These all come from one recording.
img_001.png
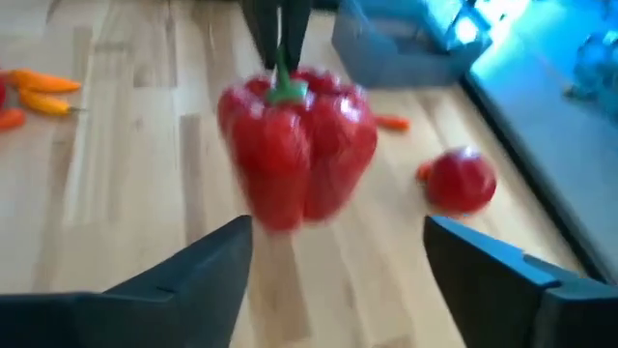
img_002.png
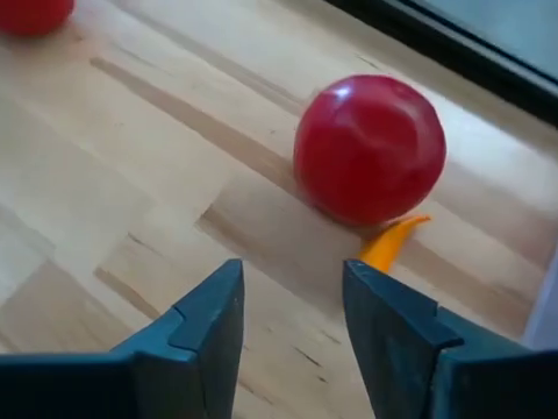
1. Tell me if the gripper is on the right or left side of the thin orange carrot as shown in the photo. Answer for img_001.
right
